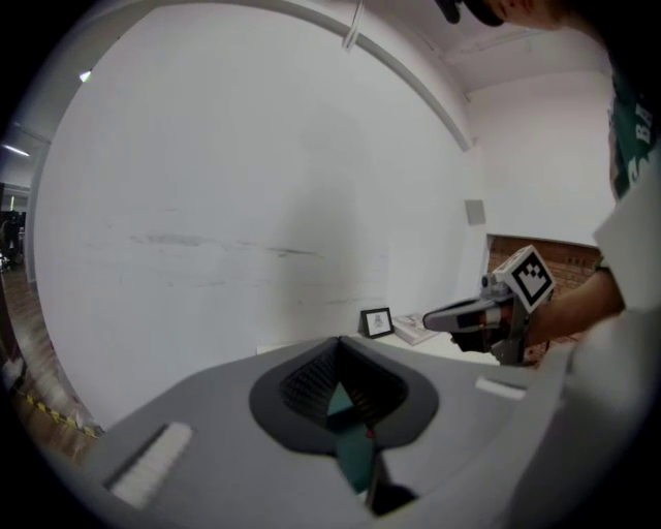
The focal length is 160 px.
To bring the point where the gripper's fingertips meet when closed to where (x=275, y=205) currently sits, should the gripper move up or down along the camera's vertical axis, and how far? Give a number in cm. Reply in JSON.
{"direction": "up", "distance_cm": 20.1}

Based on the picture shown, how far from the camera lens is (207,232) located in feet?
0.983

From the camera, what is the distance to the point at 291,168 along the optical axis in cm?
37.1

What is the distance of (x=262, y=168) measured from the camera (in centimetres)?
33.6

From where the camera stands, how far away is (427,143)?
2.125 feet

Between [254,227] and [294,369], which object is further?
[254,227]

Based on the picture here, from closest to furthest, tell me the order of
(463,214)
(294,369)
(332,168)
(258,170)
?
1. (294,369)
2. (258,170)
3. (332,168)
4. (463,214)

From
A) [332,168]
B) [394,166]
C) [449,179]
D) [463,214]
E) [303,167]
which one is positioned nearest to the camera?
[303,167]

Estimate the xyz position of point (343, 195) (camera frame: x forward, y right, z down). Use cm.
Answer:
(45.8, 3.5, -20.8)

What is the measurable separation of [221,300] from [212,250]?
12.3 centimetres

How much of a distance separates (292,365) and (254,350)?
0.433 metres

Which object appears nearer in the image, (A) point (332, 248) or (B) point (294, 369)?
(B) point (294, 369)

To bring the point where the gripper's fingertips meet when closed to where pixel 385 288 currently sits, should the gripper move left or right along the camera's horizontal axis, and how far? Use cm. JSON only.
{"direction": "right", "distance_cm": 21.0}

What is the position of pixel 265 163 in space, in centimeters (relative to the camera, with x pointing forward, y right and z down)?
(33.6, -16.6, -25.0)

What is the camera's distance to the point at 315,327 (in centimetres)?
47.5

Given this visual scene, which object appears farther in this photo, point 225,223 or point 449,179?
point 449,179

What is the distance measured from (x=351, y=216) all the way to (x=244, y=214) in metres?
0.312

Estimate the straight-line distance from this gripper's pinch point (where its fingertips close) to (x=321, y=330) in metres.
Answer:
0.416

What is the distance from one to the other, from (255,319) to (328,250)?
285mm

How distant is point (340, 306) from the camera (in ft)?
1.681

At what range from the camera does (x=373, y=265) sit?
559 millimetres

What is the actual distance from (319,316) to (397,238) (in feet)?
1.396

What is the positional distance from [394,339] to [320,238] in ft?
1.541

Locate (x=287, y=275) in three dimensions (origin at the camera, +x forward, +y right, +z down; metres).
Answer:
(0.412, -0.120, 0.033)

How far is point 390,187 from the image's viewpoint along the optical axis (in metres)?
0.551

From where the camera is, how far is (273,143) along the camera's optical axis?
332 mm

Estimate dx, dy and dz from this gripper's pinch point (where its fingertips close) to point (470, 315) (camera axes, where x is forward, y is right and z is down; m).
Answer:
(0.044, 0.166, 0.013)
